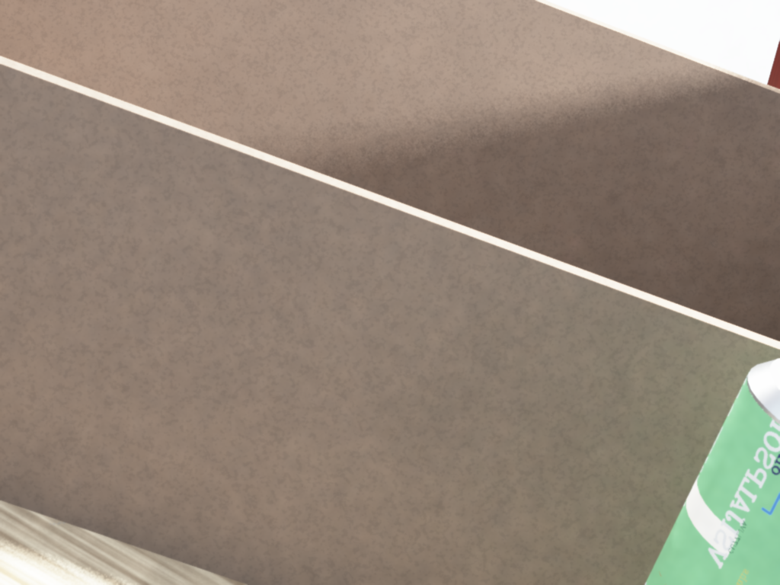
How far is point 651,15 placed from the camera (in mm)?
3802

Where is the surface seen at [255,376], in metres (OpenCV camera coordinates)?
(-0.036, 0.023, 0.727)

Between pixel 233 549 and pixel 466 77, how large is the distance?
0.27 m

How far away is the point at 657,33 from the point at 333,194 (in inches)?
124.45

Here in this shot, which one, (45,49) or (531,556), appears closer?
(531,556)

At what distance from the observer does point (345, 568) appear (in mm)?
750

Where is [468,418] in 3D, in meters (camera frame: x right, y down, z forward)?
(0.021, 0.034, 0.732)

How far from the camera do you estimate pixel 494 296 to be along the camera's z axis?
0.72 meters

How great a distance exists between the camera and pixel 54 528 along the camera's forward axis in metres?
0.74

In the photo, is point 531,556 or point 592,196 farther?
point 592,196

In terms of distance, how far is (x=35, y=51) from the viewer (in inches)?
37.67

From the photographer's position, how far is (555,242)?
0.99 m

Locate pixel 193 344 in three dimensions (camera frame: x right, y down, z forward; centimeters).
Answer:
(-5.3, 1.4, 72.3)

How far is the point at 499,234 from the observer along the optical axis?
985mm

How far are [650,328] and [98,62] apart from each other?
308 millimetres

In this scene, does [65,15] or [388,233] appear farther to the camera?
[65,15]

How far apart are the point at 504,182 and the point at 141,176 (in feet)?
0.96

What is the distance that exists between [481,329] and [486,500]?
51mm

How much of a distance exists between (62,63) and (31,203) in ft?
0.85

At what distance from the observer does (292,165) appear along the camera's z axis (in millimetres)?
707

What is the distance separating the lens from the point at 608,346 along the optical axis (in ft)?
2.37
